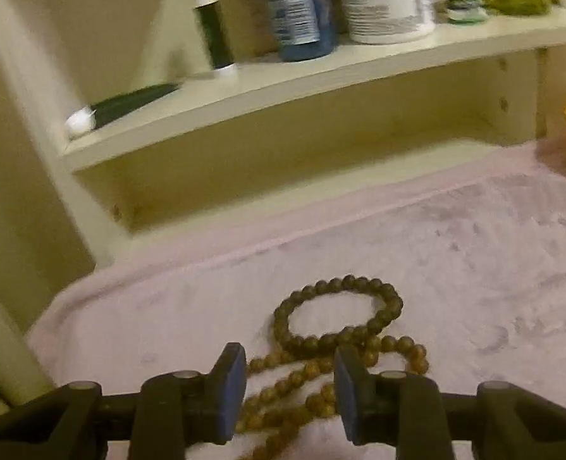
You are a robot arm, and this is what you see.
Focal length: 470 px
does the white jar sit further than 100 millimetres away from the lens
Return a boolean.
true

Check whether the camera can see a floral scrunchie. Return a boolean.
false

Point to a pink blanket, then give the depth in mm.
(527, 281), 220 millimetres

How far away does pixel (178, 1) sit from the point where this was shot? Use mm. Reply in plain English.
It's roughly 311 millimetres from the lens.

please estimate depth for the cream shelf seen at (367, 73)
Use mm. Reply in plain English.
Maybe 272 millimetres.

